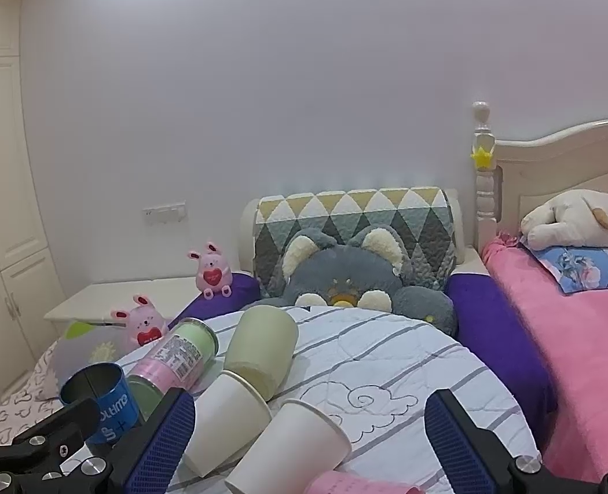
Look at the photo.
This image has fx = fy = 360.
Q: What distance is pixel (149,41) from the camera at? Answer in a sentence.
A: Looking through the camera, pixel (149,41) is about 49.8 in away.
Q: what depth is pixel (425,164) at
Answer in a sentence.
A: The image puts pixel (425,164) at a depth of 46.7 in.
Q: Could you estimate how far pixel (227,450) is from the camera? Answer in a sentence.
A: Pixel (227,450) has a depth from the camera of 10.5 in.
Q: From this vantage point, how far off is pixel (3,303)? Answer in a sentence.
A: The image puts pixel (3,303) at a depth of 55.4 in.
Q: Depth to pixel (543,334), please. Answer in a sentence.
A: The distance from the camera to pixel (543,334) is 24.7 in.
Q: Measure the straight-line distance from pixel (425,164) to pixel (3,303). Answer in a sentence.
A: The Euclidean distance from pixel (425,164) to pixel (3,303) measures 83.7 in.
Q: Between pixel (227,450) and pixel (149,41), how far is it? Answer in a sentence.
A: Pixel (149,41) and pixel (227,450) are 62.6 in apart.
